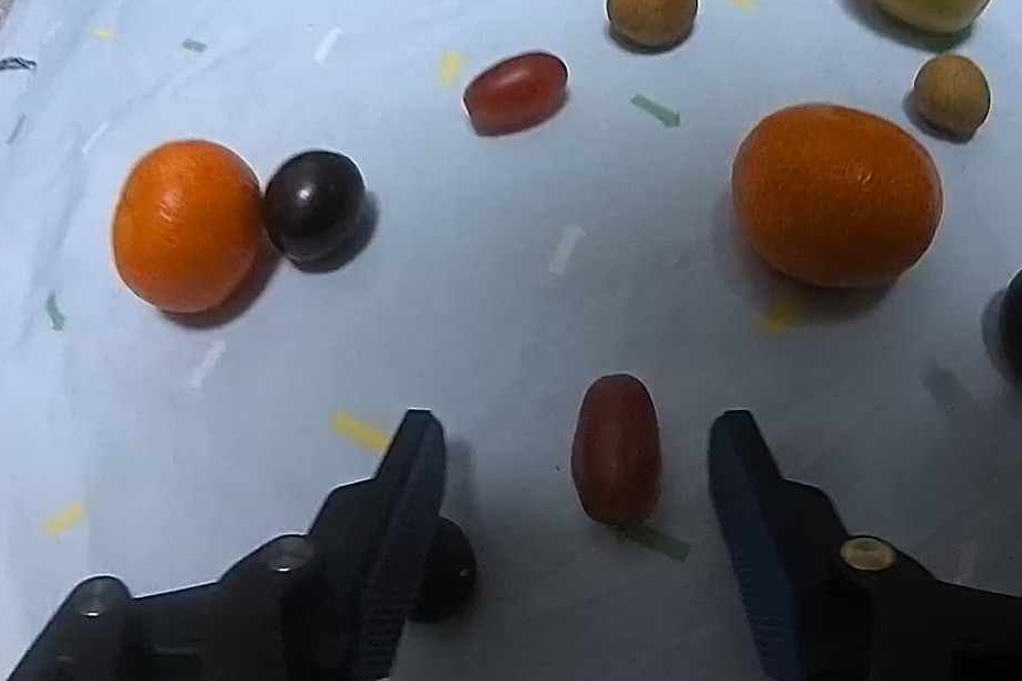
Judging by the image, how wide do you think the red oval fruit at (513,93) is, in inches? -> Approx. 0.8in
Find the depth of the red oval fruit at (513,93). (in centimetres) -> Approx. 17.6cm
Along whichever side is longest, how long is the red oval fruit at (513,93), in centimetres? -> Approx. 2.9cm
